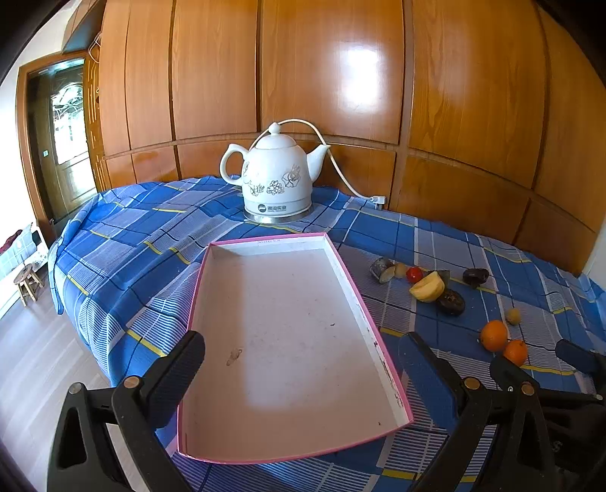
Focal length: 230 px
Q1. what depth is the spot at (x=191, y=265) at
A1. The spot at (x=191, y=265) sits about 34.0 cm away.

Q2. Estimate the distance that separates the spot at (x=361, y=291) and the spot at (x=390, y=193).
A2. Somewhere around 34.9 cm.

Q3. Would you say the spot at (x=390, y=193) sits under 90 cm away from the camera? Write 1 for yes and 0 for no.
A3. 1

